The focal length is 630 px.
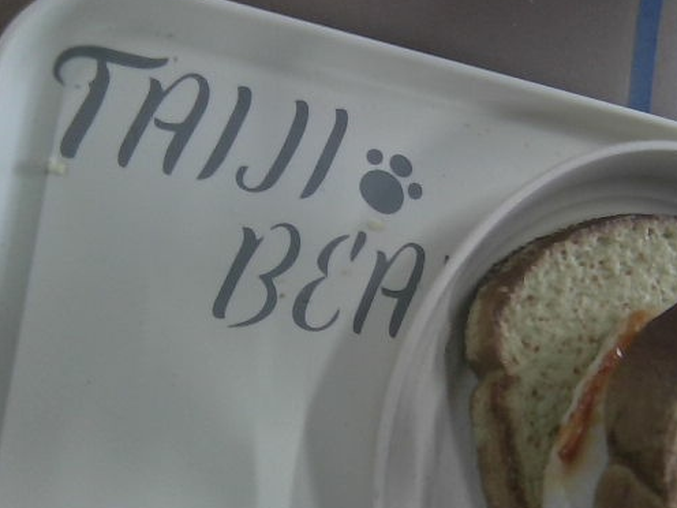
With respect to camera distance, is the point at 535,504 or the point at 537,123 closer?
the point at 535,504

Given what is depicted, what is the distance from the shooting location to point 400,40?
200 millimetres

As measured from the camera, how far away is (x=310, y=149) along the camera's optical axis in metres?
0.187

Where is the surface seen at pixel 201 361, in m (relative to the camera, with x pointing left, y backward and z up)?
(0.037, -0.174, -0.029)

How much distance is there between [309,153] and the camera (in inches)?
7.37

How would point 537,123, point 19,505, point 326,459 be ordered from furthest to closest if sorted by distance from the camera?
point 537,123, point 326,459, point 19,505

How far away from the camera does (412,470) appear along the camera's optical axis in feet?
0.612

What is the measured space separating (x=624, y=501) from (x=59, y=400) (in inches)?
5.47

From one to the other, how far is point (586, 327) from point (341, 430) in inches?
3.02

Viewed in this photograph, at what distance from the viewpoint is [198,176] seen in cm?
17.8

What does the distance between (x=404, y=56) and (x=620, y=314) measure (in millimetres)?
101

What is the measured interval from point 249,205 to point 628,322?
11.3 centimetres

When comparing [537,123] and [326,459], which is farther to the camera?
[537,123]

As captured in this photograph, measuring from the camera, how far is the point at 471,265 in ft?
0.627

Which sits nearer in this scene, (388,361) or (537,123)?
(388,361)

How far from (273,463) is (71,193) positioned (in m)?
0.090

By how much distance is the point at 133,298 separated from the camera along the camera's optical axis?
0.170 metres

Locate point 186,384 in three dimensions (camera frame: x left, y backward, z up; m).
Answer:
(0.041, -0.173, -0.035)

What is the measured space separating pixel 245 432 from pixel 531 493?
8.0 centimetres

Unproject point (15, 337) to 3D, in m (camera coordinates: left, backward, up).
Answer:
(0.080, -0.161, -0.021)

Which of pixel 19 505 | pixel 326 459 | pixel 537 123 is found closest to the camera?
pixel 19 505

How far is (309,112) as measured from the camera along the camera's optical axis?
188 mm

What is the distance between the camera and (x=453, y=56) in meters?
0.205
